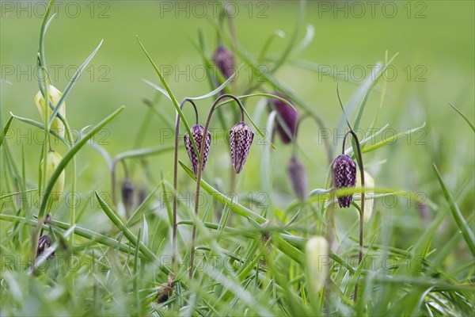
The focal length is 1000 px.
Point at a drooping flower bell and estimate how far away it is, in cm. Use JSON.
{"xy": [240, 144], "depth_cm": 71.3}
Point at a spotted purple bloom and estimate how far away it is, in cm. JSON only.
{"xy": [198, 139], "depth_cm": 71.8}
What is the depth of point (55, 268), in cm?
70.4
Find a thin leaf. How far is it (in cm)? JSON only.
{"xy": [457, 214], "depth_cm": 68.6}
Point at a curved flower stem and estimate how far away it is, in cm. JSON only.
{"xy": [201, 168], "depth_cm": 69.8}
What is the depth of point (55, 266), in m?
0.70
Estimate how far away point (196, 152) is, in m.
0.69
